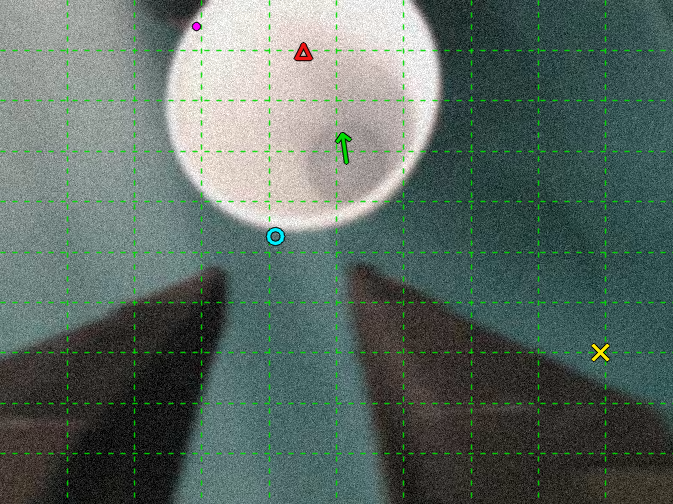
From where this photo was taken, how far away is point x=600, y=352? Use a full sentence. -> Point x=600, y=352 has a depth from the camera of 303 millimeters.
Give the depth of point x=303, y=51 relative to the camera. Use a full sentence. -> Seen from the camera, point x=303, y=51 lies at a depth of 299 millimeters.
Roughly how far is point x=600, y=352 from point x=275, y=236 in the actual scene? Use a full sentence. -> The estimated distance from point x=275, y=236 to point x=600, y=352 is 121 millimeters.
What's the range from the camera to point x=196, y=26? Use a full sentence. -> The distance from the camera to point x=196, y=26 comes out to 272 millimeters.
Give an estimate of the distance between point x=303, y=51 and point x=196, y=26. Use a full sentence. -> A string stretched from point x=303, y=51 to point x=196, y=26 would measure 41 millimeters.
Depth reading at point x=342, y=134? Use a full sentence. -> Relative to the camera, point x=342, y=134 sits at a depth of 331 millimeters.
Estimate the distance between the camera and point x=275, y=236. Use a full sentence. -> From where the picture was taken, point x=275, y=236 is about 329 millimeters away.
